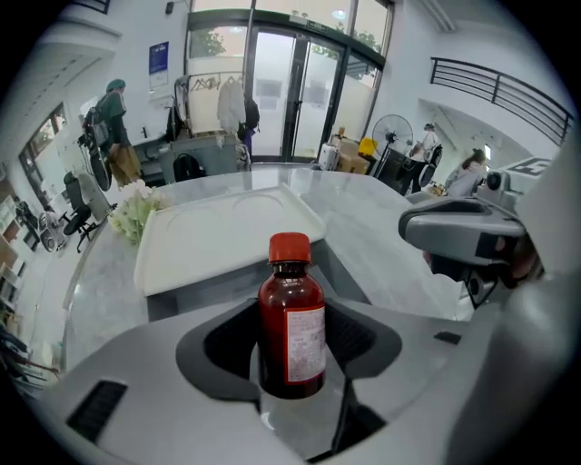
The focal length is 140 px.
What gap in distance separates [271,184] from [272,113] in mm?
2462

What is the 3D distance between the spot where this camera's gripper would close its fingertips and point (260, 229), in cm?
10.3

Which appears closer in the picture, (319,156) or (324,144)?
(324,144)

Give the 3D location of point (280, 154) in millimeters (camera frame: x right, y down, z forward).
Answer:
(-176, -1587, 2576)

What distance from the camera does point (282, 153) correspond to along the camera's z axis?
253.8 centimetres

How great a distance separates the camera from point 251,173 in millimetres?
475

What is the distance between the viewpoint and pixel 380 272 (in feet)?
0.83

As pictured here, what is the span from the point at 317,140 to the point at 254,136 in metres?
1.27

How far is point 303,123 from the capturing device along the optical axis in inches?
86.57

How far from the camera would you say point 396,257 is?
288 mm

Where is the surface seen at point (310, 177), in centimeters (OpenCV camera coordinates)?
(8.6, -22.2, 52.7)

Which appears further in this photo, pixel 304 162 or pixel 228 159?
pixel 304 162

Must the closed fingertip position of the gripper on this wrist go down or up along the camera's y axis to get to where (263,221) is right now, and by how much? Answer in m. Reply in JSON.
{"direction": "up", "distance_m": 0.070}

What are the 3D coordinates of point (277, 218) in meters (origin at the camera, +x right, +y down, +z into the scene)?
(-0.017, -0.021, 0.202)

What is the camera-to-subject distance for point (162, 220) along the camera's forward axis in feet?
0.53

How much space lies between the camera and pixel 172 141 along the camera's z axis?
1.36m

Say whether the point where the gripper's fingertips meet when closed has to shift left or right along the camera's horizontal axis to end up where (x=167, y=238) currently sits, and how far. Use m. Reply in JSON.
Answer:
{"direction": "left", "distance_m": 0.165}

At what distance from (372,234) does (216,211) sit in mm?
364

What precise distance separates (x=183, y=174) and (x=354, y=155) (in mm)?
2886

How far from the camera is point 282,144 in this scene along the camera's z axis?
7.899 ft

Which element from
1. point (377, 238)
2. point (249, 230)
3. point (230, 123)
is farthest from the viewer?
point (230, 123)

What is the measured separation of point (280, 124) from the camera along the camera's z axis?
213.0cm

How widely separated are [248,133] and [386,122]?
2452 millimetres

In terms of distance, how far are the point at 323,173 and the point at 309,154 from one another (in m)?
2.56

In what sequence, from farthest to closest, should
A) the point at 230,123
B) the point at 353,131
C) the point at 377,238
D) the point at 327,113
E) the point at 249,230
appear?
the point at 353,131
the point at 327,113
the point at 230,123
the point at 377,238
the point at 249,230

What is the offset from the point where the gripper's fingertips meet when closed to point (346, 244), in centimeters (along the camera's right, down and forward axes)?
(12.3, -2.6, 18.8)

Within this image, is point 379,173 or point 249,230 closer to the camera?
point 249,230
